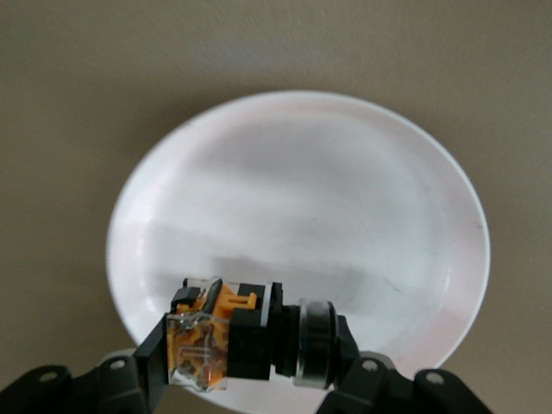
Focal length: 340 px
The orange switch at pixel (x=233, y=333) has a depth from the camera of 120 millimetres.
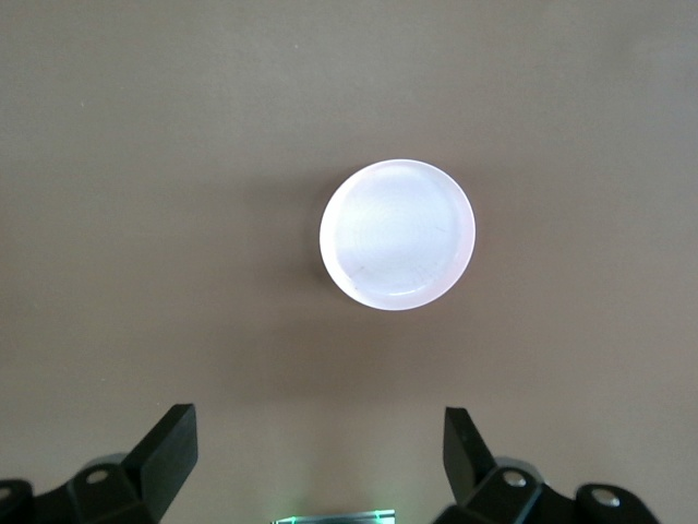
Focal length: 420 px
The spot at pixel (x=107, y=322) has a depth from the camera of 537 millimetres.
